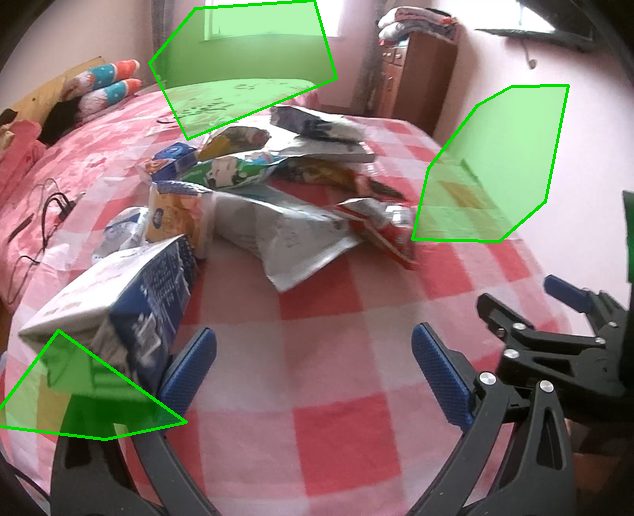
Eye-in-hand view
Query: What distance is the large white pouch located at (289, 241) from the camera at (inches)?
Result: 6.1 in
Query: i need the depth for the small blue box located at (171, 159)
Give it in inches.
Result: 9.4 in
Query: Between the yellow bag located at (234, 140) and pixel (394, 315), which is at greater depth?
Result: the yellow bag located at (234, 140)
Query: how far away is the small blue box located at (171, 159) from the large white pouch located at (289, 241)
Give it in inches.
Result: 8.2 in
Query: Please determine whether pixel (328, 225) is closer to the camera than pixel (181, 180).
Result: yep
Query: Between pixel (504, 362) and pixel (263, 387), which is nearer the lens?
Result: pixel (504, 362)
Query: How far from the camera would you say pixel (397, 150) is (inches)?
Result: 13.5 in
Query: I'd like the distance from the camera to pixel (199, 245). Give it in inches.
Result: 6.4 in
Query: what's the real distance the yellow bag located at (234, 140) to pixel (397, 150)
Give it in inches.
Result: 9.7 in
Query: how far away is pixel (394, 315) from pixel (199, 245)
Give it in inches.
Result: 5.8 in
